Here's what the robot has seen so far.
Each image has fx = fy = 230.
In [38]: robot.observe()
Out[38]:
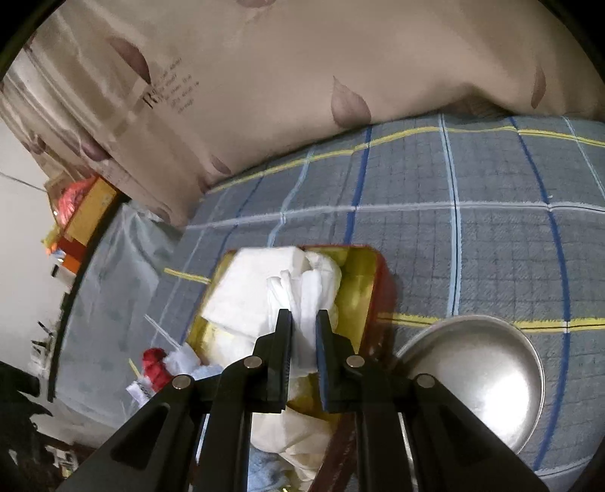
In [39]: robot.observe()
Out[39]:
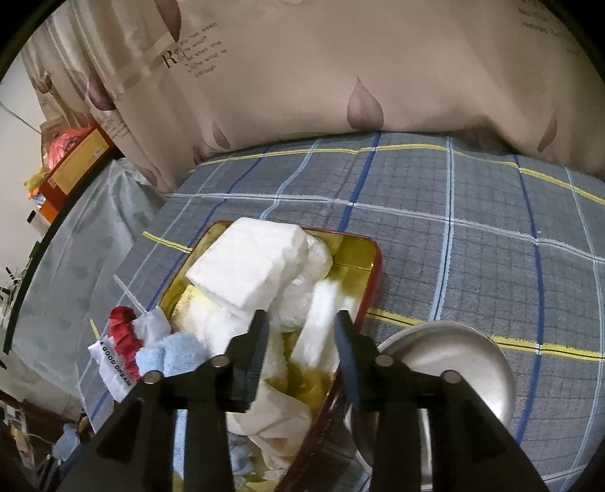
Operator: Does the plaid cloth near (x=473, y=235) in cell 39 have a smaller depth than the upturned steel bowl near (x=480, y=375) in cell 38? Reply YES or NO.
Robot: NO.
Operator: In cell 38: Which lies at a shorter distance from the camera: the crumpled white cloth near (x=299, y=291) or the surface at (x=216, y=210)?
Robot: The crumpled white cloth near (x=299, y=291).
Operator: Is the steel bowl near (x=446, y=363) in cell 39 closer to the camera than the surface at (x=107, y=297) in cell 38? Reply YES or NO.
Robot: YES.
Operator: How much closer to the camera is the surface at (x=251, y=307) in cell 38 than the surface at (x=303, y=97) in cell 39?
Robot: 13.4cm.
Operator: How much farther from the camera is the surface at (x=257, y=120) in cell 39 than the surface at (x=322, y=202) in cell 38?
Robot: 6.6cm.
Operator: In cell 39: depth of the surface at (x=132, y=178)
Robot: 65.5cm.
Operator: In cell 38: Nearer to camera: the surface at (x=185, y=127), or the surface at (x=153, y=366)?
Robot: The surface at (x=153, y=366).
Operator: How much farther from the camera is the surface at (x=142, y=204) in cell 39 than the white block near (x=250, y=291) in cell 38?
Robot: 54.4cm.
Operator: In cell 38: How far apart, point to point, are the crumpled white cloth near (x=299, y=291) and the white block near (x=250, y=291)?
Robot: 4.7cm.
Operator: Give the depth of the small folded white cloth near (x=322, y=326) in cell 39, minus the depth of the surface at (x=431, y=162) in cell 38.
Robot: -4.8cm.
